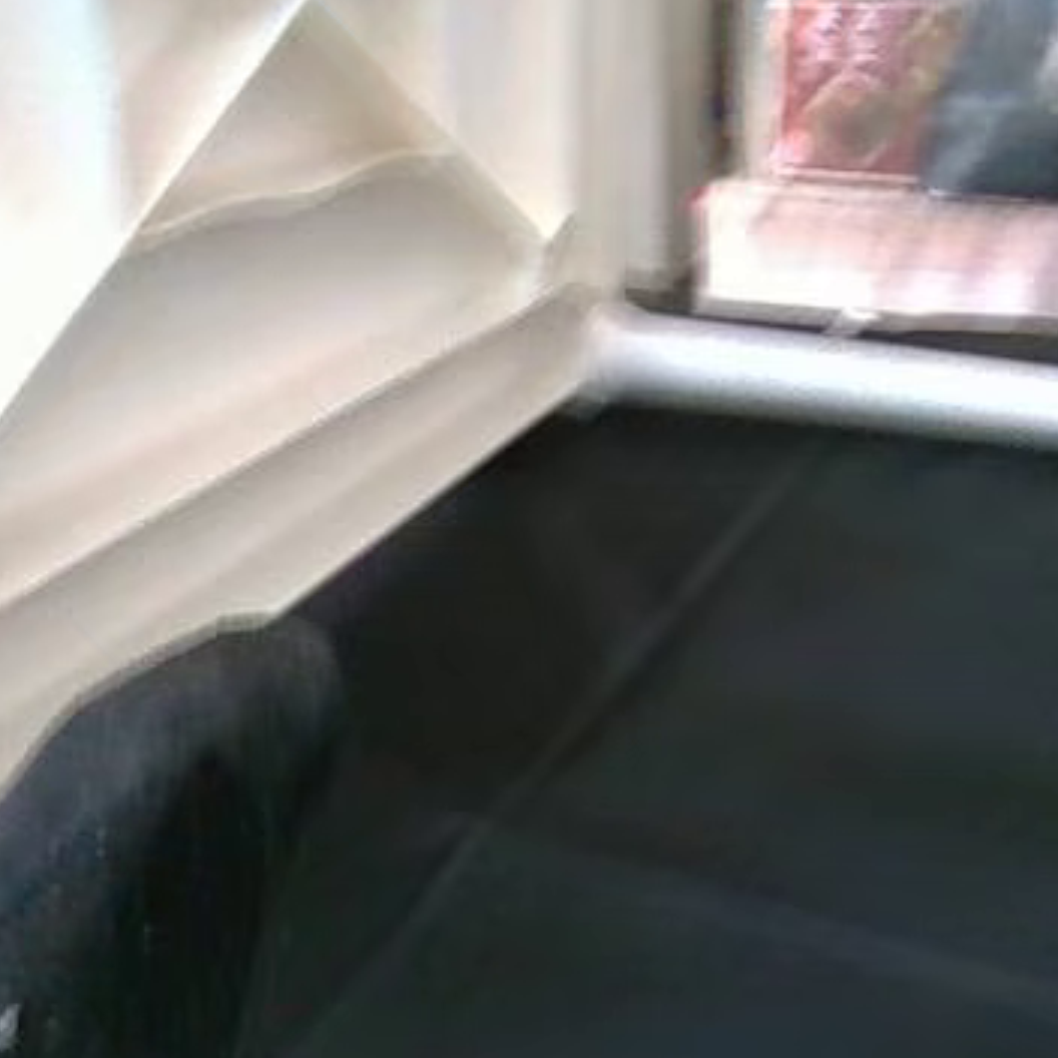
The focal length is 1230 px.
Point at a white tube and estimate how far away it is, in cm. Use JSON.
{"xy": [650, 359], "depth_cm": 50.7}
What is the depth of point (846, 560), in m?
0.419
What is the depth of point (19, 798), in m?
0.071
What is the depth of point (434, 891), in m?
0.278
